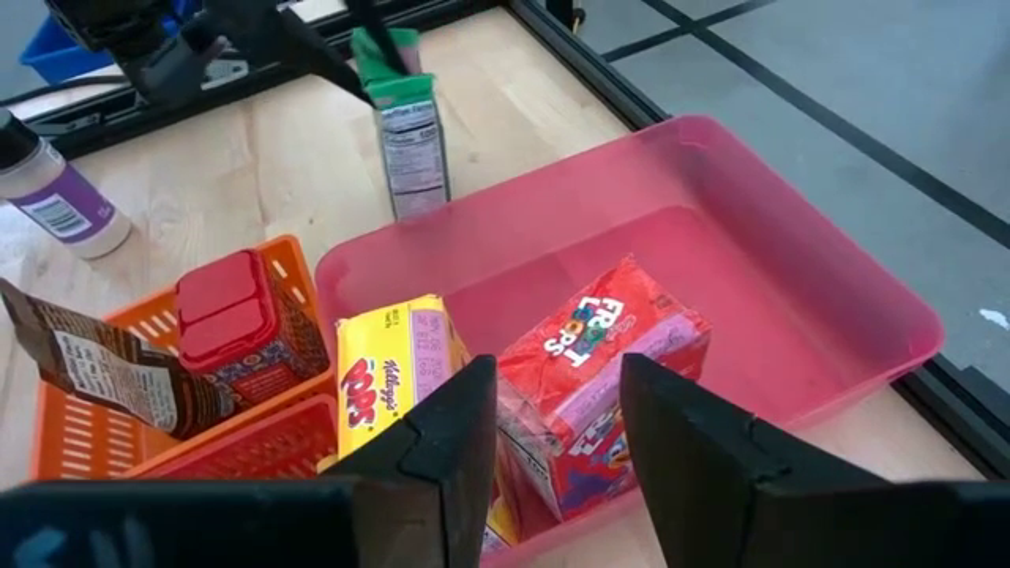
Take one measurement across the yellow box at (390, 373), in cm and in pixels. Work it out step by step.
Actual size ≈ 3.7 cm
Opposite edges: (340, 388), (451, 357)
Apparent size = √((451 − 340)² + (388 − 357)²) = 115 px
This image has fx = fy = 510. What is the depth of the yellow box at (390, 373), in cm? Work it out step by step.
Depth = focal length × actual size ÷ apparent size = 510 × 3.7 ÷ 115 = 16.4 cm
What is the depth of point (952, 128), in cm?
142.6
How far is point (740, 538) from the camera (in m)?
0.06
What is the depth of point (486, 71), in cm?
49.2
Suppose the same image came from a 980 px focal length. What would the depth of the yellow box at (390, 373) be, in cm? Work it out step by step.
Depth = focal length × actual size ÷ apparent size = 980 × 3.7 ÷ 115 = 31.5 cm
